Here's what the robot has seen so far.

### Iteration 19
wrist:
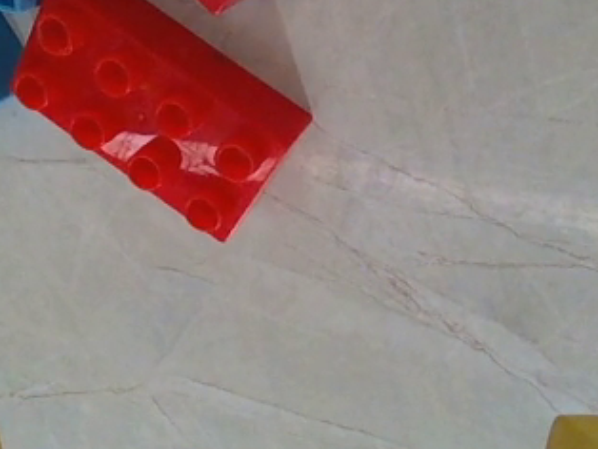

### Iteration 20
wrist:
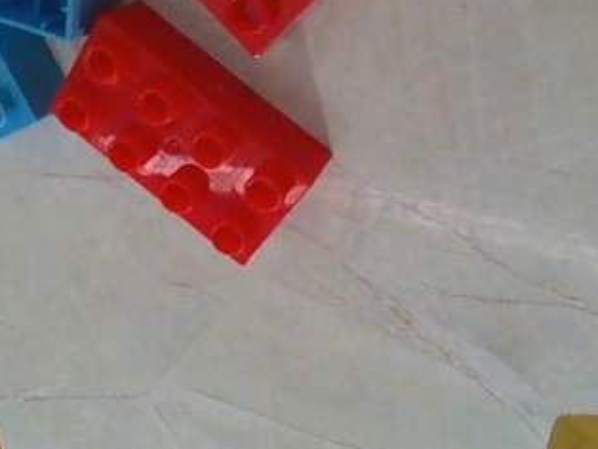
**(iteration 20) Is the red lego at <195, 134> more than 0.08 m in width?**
no

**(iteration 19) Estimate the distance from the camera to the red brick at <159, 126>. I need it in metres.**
0.162

